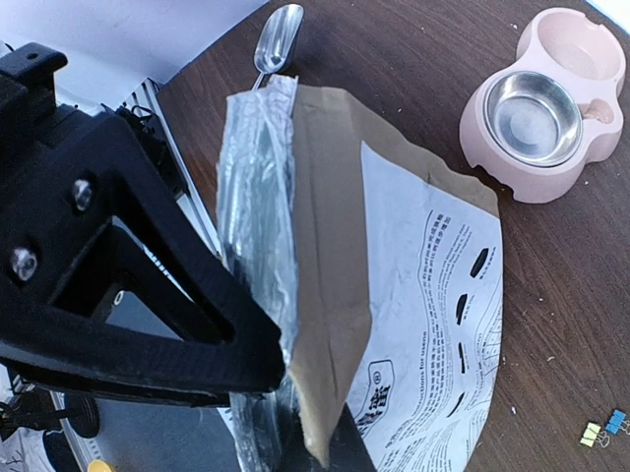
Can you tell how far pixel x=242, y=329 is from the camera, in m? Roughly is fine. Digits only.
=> 0.08
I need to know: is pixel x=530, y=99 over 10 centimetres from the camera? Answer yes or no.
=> yes
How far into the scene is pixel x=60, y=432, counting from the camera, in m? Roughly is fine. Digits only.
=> 0.51
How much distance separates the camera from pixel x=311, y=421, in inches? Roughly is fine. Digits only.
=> 3
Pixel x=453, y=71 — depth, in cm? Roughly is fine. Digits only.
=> 38
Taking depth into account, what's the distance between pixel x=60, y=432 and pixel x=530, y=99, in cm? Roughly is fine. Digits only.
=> 107
